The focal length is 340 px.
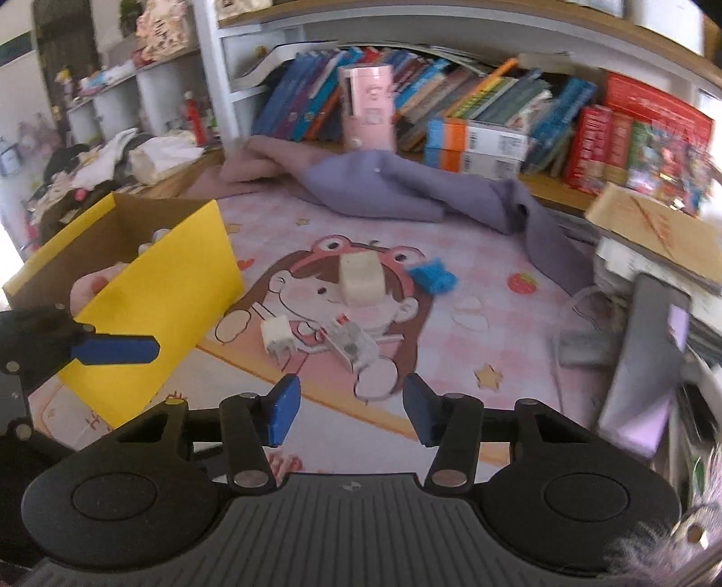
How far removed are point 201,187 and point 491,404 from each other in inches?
21.91

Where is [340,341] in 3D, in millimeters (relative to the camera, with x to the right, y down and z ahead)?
(-9, 35, 292)

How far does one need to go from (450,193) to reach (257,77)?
43.2cm

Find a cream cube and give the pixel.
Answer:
[361,278]

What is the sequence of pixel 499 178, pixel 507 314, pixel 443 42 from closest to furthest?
pixel 507 314
pixel 499 178
pixel 443 42

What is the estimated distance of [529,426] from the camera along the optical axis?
68mm

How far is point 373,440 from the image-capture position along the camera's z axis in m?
0.240

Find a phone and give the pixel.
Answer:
(645, 357)

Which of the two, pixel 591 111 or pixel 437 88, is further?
pixel 437 88

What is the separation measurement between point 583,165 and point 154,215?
61.5 cm

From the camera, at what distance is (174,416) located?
7.1cm

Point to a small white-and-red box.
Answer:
[350, 346]

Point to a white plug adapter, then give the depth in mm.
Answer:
[278, 334], 291 mm

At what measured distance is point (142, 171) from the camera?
1.715 ft

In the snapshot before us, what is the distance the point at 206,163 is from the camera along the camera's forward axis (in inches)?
24.98

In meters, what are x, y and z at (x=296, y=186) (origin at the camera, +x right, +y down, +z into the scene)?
(-0.087, -0.185, 0.521)

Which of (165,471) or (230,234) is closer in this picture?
(165,471)

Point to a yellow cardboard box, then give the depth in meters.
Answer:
[167,298], 0.271 meters

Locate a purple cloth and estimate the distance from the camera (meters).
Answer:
[406, 190], 0.438 meters

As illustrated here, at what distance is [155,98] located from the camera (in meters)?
0.743

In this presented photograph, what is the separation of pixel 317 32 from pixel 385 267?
65.1cm

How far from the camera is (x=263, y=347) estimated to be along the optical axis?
0.314 meters

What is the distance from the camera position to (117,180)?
0.669 metres
